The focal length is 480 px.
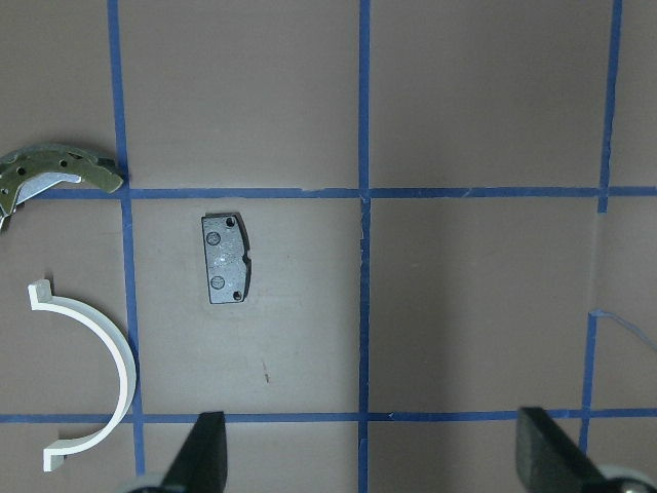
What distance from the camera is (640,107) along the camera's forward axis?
47.1 cm

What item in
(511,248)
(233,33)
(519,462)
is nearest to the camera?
(519,462)

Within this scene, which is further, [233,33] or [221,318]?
[221,318]

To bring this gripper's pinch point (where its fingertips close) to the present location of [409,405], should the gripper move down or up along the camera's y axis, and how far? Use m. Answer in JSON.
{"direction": "down", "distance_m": 0.111}

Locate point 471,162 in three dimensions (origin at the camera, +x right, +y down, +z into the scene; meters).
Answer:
(0.140, -0.086, 0.476)

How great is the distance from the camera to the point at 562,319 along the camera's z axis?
1.642 ft

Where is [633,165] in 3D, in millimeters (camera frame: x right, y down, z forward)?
(305, -83, 479)

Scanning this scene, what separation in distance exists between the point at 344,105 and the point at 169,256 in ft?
0.761

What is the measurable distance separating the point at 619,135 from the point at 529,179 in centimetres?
9.9

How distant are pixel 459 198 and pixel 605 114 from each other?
6.49 inches

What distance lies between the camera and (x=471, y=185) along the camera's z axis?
479 millimetres

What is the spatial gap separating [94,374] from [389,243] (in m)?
0.339

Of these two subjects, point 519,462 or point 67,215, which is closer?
point 519,462

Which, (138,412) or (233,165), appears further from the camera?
(138,412)

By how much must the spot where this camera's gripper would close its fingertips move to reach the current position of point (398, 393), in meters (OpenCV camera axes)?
(0.060, 0.098, 0.349)

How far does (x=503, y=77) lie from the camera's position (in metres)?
0.465

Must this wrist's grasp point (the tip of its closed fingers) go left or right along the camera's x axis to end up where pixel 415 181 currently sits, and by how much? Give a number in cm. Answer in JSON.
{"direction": "right", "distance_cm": 7.2}

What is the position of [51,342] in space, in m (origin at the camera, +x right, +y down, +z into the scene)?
(-0.292, 0.098, 0.497)

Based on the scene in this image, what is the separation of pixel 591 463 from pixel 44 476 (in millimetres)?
586

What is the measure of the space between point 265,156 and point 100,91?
0.560 ft

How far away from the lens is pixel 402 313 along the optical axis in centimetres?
49.7

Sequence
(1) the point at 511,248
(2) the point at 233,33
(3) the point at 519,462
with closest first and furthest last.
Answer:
(3) the point at 519,462 → (2) the point at 233,33 → (1) the point at 511,248

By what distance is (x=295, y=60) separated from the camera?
0.460 meters

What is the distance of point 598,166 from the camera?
0.479 meters

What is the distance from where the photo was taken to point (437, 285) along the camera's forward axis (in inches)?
19.42

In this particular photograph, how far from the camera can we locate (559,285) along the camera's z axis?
0.495m

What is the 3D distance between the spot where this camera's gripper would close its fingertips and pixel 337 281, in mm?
332
